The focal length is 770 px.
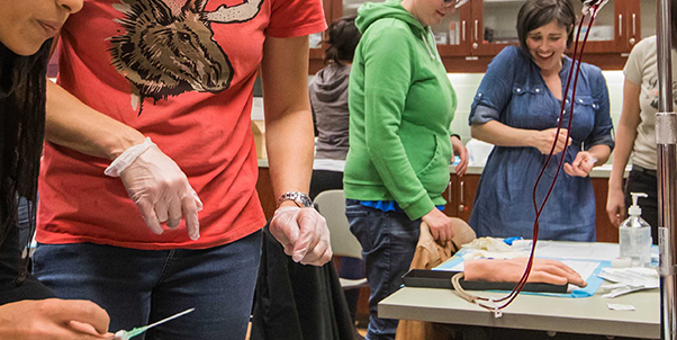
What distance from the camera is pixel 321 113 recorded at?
3.84 meters

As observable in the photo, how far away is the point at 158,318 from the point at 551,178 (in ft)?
5.28

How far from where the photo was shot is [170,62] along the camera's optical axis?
3.83 feet

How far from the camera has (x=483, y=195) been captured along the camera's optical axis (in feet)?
8.43

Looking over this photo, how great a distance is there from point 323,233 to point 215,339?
0.75ft

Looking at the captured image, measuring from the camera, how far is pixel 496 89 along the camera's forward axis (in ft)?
8.31

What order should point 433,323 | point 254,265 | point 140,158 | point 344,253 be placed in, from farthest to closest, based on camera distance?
point 344,253 > point 433,323 > point 254,265 > point 140,158

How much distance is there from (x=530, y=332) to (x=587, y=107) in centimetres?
112

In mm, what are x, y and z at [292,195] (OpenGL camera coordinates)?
(-74, -41, -1262)

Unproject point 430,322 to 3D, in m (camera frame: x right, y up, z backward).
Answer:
(0.20, -0.33, -1.68)

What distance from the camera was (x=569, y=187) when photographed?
2.46 meters

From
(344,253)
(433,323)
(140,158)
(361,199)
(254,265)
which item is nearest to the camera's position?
(140,158)

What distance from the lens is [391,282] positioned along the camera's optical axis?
2220 mm

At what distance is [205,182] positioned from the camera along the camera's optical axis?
1.17 m

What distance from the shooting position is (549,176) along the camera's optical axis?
2.50m

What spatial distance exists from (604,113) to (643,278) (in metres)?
1.06

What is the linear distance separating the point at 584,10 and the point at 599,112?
1.84m

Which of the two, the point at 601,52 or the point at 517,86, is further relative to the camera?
the point at 601,52

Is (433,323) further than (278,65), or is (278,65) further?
(433,323)

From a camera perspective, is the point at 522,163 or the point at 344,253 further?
the point at 344,253

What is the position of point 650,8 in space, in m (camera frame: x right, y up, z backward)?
(1.71, 0.88, -4.17)

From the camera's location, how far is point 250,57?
1.22 m

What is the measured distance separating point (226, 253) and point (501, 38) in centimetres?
365
